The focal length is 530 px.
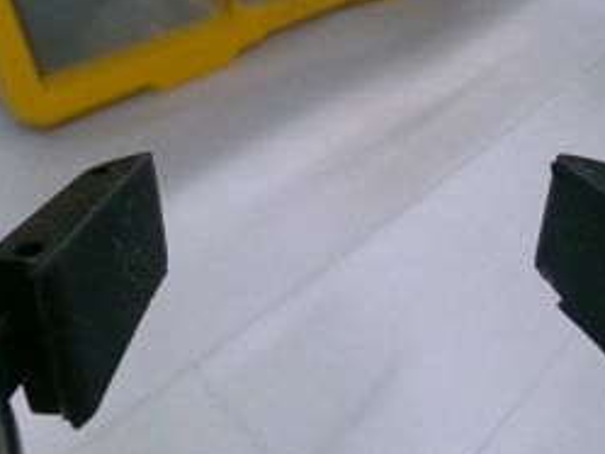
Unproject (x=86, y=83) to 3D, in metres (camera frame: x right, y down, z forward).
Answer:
(-0.108, -0.071, 0.266)

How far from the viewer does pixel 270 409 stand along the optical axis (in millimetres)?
187

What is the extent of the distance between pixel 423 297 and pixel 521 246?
6.0cm

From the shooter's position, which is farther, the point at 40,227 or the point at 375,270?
the point at 375,270

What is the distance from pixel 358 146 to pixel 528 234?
0.319ft

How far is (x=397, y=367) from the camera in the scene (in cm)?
20.1

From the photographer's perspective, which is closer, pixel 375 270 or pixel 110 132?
pixel 375 270

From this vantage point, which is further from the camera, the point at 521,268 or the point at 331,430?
the point at 521,268

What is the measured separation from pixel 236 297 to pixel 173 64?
0.150 meters

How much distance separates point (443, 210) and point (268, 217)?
86 millimetres

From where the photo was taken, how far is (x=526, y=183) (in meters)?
0.274

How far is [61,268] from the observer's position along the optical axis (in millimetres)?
74

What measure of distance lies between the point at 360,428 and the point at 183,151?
0.164 m

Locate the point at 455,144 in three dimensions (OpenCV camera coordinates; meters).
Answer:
(0.085, -0.046, 0.291)

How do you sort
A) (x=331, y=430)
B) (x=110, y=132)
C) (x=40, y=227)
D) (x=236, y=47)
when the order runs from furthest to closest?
1. (x=236, y=47)
2. (x=110, y=132)
3. (x=331, y=430)
4. (x=40, y=227)

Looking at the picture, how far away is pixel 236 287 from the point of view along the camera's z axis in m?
0.220

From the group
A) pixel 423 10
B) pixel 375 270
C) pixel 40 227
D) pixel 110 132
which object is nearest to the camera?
pixel 40 227

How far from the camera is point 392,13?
383 millimetres

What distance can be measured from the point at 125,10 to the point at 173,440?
8.25 inches

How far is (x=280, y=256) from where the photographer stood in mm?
233

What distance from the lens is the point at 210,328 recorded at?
20.7 cm

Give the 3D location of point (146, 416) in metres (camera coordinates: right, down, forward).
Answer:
(-0.054, 0.066, 0.183)

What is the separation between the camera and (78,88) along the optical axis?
26.4 cm
